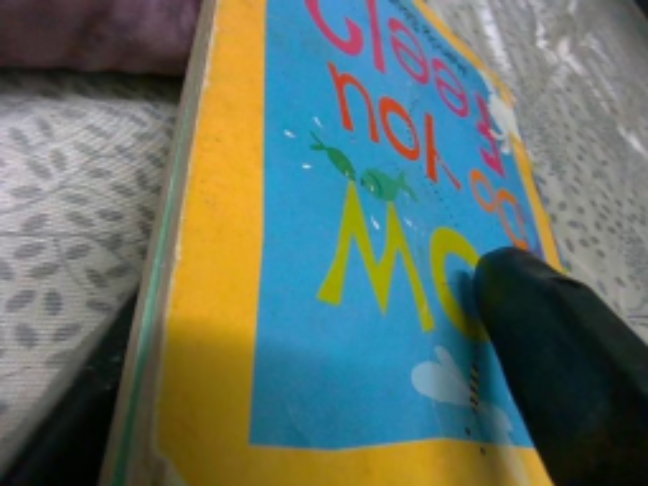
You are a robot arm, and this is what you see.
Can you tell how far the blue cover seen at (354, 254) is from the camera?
8.3cm, roughly.

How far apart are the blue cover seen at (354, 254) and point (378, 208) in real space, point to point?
Straight line: 1.7cm.

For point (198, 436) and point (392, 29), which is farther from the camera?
Probably point (392, 29).

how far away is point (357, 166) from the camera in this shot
Roughly 9.6cm from the viewpoint.

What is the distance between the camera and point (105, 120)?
I'd estimate 10.8cm.

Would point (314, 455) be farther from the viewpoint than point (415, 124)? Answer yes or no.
No

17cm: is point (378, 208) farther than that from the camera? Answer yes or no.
No

